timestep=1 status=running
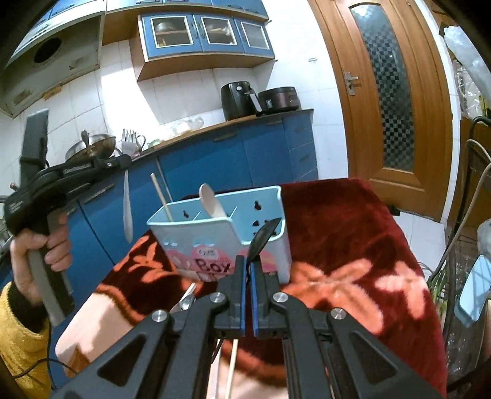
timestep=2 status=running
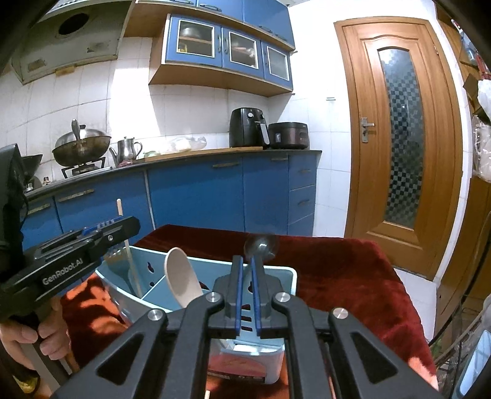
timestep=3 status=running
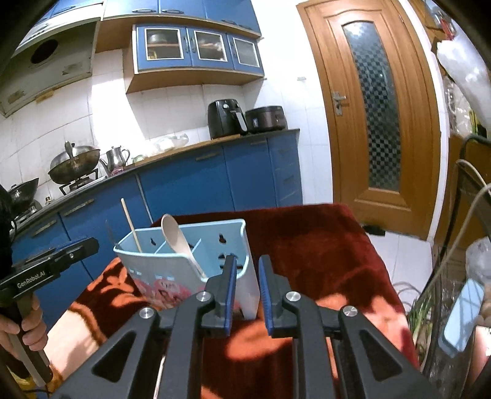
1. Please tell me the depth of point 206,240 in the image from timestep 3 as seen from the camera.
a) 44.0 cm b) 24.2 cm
b) 24.2 cm
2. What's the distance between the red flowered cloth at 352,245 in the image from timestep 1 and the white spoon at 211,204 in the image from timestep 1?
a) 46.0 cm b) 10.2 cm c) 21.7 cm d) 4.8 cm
c) 21.7 cm
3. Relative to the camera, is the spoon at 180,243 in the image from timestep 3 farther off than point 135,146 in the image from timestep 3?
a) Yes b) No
b) No
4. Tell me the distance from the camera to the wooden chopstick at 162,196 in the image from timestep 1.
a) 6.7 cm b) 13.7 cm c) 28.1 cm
c) 28.1 cm
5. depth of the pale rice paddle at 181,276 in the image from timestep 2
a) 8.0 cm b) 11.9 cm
b) 11.9 cm
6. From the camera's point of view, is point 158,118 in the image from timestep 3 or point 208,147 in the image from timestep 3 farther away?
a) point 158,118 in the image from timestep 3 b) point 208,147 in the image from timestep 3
a) point 158,118 in the image from timestep 3
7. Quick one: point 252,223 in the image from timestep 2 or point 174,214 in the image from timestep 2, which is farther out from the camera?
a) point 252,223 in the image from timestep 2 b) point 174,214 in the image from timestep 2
a) point 252,223 in the image from timestep 2
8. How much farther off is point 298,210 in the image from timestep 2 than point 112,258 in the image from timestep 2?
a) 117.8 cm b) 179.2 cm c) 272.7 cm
a) 117.8 cm
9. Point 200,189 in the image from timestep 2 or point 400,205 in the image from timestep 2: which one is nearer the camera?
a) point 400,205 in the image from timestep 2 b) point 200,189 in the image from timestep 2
b) point 200,189 in the image from timestep 2
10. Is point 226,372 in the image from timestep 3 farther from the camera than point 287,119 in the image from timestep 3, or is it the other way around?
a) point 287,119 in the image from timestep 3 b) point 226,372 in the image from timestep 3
a) point 287,119 in the image from timestep 3
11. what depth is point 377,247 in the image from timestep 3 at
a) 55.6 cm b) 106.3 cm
b) 106.3 cm
